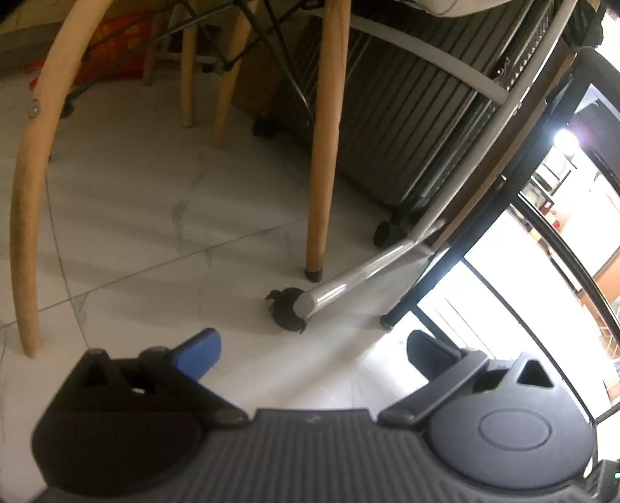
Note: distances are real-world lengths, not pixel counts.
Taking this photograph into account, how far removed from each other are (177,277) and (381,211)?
496 mm

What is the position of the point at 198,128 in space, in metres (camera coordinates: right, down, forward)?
(-0.259, -0.304, 0.565)

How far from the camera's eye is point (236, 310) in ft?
1.011

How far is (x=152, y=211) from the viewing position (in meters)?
0.346

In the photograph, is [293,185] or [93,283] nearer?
[93,283]

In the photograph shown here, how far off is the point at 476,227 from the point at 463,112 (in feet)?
0.702

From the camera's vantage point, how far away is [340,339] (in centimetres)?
34.4

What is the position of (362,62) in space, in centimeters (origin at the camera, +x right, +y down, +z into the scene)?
(8.7, -35.3, 41.3)

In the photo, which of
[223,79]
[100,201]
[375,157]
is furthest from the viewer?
[375,157]

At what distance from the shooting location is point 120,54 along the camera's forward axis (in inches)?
22.05

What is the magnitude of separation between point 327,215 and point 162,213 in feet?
0.739

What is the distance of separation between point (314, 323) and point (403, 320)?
0.159 meters

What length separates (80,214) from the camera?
11.06 inches

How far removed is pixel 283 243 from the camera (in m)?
0.423

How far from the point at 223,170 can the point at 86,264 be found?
30.8 cm

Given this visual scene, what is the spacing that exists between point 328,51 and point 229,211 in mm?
276

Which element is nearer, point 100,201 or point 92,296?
point 92,296

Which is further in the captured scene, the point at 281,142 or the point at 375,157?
the point at 281,142

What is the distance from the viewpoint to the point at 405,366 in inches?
14.13

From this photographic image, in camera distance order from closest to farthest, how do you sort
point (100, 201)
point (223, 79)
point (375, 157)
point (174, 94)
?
point (100, 201)
point (223, 79)
point (375, 157)
point (174, 94)

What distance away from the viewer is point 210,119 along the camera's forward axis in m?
0.620

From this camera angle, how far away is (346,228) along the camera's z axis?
53.2cm

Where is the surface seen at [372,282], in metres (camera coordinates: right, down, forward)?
(0.096, 0.033, 0.454)
